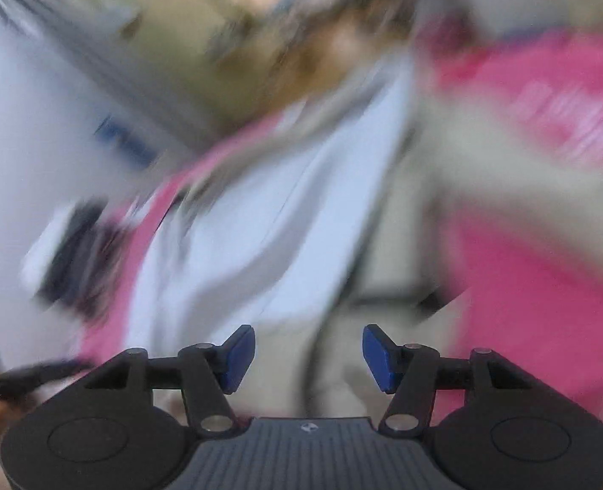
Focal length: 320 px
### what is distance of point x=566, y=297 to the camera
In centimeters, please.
approx. 16.1 cm

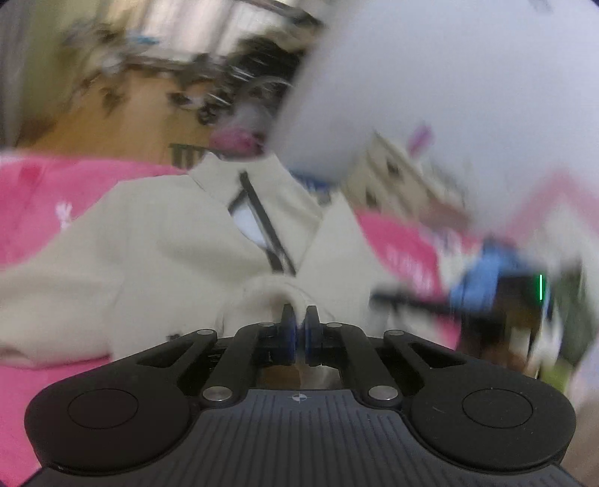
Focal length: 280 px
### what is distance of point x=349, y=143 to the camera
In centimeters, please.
approx. 137.5 cm

